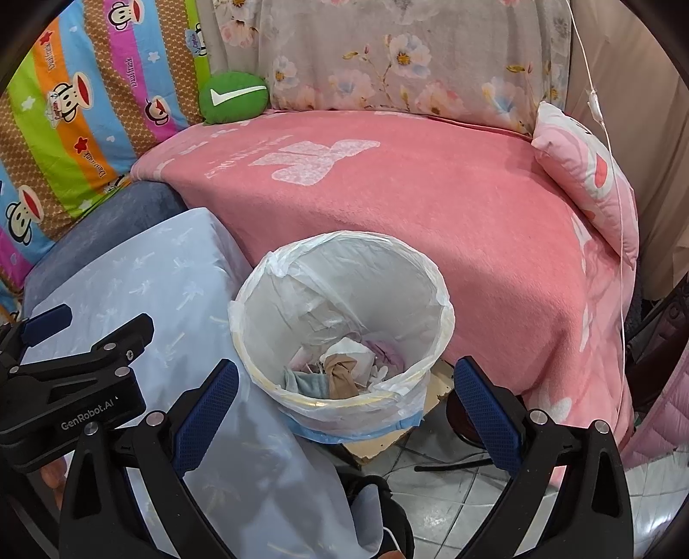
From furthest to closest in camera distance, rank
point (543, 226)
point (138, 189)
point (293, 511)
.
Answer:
point (138, 189), point (543, 226), point (293, 511)

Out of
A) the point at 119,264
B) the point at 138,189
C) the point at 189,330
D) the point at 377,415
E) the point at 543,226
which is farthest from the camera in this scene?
the point at 138,189

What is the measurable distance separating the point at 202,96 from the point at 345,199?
3.809 ft

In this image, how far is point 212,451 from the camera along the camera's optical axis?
192 mm

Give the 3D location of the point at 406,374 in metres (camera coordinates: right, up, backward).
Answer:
(0.054, -0.076, -0.226)

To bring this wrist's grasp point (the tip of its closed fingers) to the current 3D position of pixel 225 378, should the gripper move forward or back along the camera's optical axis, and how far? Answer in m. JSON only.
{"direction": "back", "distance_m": 0.037}

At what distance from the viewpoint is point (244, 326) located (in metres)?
0.28

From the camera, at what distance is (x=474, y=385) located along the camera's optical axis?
0.284 feet

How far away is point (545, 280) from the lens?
271 mm

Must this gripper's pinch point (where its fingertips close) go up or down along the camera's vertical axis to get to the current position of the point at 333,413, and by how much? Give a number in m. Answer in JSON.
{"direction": "down", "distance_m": 0.068}

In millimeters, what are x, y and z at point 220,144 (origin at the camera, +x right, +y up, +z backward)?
(-411, 473, -707)

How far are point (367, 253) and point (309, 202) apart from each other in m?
0.13

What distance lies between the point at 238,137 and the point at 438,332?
863 mm

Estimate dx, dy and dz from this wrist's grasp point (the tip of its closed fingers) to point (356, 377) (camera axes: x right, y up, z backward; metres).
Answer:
(0.014, -0.095, -0.253)

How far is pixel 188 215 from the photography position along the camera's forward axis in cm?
49.2

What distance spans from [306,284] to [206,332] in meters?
0.16

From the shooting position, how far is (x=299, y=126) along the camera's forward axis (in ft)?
2.43

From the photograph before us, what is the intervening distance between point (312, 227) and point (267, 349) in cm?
20.6

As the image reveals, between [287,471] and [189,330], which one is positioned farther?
[189,330]

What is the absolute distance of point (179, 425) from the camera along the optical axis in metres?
0.06

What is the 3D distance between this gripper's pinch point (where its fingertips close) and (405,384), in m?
0.11

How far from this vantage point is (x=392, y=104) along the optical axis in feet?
2.62

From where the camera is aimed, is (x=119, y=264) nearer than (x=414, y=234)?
No

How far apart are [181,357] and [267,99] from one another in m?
1.27

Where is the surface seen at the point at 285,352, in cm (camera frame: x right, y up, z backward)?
(-9.7, -10.2, -41.4)

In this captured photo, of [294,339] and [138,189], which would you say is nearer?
[294,339]

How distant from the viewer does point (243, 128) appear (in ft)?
2.69
